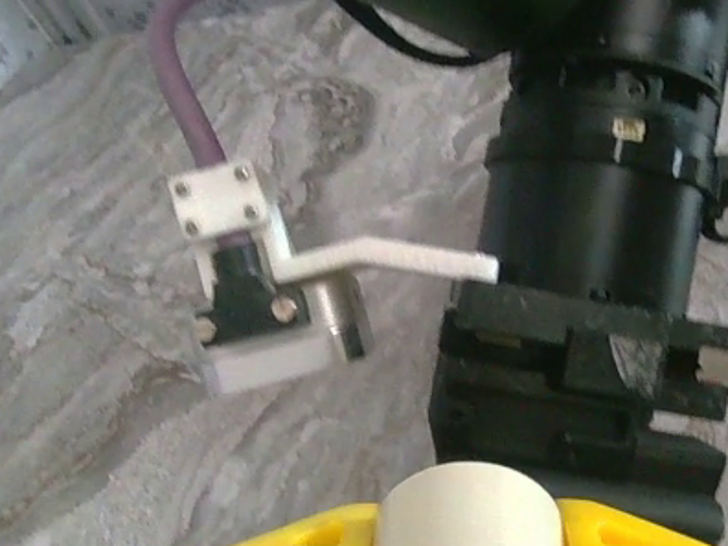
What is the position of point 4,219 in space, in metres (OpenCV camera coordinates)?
(-0.262, -0.039, 0.564)

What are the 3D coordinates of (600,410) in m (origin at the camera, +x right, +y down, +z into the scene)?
(0.049, 0.029, 0.145)

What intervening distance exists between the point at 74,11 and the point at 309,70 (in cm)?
37.8

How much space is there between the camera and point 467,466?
7.7 cm

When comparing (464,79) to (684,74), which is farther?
(464,79)

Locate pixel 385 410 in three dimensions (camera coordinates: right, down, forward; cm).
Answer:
(1.0, 6.2, 32.6)

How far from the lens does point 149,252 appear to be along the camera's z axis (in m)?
0.473

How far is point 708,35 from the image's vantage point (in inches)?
6.34

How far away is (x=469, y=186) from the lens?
0.407m

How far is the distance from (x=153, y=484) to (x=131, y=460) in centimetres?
2.2

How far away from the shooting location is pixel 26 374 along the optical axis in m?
0.434

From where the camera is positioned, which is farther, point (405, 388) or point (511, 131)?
point (405, 388)

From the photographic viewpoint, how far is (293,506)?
31.1 centimetres

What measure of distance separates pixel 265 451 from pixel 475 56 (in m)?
0.227

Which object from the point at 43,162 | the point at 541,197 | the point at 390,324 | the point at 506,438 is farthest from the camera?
the point at 43,162

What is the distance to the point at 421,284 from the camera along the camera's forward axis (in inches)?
14.57

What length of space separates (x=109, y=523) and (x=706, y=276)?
0.961 ft

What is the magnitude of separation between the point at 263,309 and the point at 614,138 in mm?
90

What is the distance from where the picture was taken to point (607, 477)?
142mm

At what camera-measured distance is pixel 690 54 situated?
0.521 ft

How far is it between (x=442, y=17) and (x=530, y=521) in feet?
0.356

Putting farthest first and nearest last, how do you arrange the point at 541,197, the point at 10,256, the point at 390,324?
1. the point at 10,256
2. the point at 390,324
3. the point at 541,197
